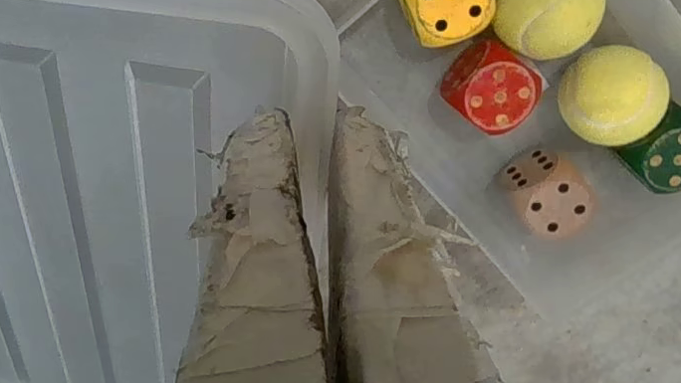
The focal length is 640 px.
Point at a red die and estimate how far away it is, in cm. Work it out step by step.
Location: (493, 87)
Edge pixels: (457, 59), (527, 116)
Apparent span = √((527 - 457)² + (116 - 59)²) = 90 px
Physical span ≈ 5.7 cm
Depth = focal length × physical span / apparent span = 640 × 5.7 / 90 = 40.5 cm
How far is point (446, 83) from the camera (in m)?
0.432
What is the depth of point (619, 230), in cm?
48.1
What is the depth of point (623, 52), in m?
0.391
